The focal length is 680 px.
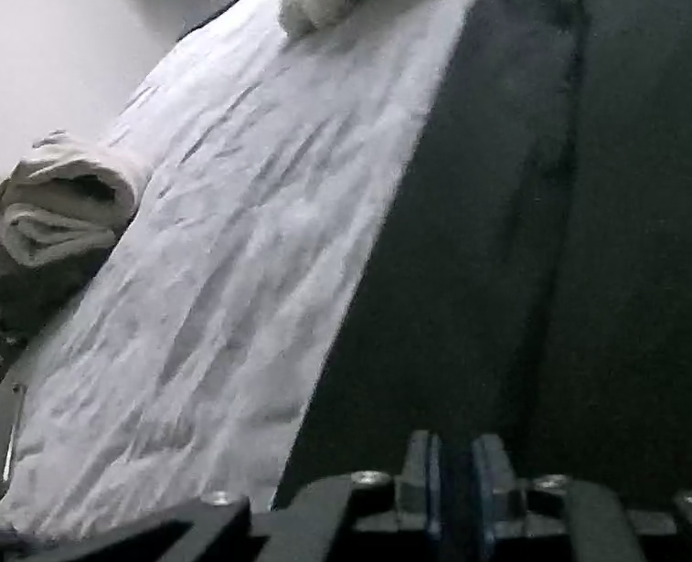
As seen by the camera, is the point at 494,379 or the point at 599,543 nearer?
the point at 599,543

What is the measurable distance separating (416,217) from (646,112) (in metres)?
0.122

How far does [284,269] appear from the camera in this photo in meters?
0.406

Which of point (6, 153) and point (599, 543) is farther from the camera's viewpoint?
point (6, 153)

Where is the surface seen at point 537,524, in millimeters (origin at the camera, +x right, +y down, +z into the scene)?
(26, 34, 87)

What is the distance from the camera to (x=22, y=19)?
190.0 cm

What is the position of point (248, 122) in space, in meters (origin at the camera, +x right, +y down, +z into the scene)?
(-0.103, -0.161, 0.685)

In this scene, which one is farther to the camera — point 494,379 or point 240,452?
point 240,452

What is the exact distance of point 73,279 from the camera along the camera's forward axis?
2.304 ft

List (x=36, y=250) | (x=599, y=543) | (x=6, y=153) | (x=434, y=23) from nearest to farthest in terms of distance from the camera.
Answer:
(x=599, y=543) < (x=434, y=23) < (x=36, y=250) < (x=6, y=153)

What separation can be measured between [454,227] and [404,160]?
0.105 meters

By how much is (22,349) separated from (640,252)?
2.234ft

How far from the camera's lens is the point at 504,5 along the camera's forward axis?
0.463 meters

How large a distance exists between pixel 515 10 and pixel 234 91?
1.506ft

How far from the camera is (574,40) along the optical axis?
1.186ft

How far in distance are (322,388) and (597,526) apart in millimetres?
220

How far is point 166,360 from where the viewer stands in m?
0.425

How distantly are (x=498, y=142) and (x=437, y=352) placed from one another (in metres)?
0.129

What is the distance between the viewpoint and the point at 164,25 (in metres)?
2.340

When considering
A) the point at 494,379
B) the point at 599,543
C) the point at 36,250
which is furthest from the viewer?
the point at 36,250

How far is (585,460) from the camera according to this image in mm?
189

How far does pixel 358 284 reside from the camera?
32.5cm

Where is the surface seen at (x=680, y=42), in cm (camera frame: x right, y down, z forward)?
(16.3, -12.1, 29.6)
